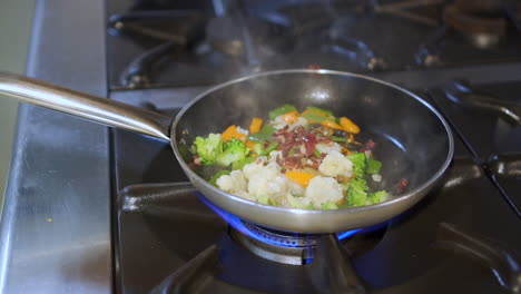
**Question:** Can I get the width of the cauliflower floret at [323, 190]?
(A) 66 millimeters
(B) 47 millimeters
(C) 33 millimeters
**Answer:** C

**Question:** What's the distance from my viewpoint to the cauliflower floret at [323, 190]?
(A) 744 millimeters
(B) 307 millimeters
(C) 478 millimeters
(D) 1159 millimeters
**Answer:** A

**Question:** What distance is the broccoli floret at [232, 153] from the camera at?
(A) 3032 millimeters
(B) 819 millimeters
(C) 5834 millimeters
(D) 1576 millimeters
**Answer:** B

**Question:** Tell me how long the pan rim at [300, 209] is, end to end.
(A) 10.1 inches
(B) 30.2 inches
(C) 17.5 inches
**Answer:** A

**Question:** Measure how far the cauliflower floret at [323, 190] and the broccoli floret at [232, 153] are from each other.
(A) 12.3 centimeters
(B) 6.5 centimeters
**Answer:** A

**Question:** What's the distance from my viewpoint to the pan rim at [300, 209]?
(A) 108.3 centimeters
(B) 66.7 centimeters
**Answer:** B

